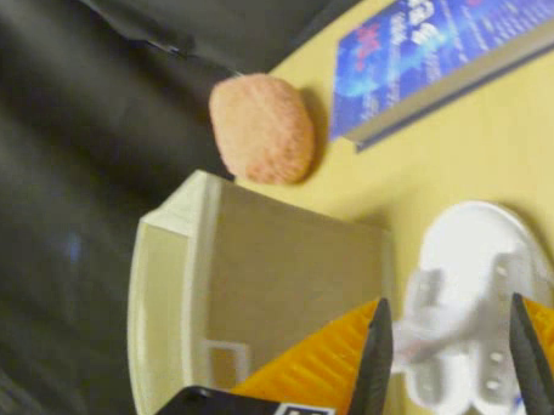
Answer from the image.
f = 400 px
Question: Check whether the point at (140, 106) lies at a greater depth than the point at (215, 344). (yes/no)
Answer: yes

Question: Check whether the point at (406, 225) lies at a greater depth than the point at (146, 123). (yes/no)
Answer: no

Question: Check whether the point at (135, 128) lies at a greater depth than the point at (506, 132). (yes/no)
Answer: yes

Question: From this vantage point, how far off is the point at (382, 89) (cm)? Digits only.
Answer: 34.4

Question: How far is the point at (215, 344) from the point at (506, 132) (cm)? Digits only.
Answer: 26.2

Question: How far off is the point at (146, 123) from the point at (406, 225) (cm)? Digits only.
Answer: 59.6

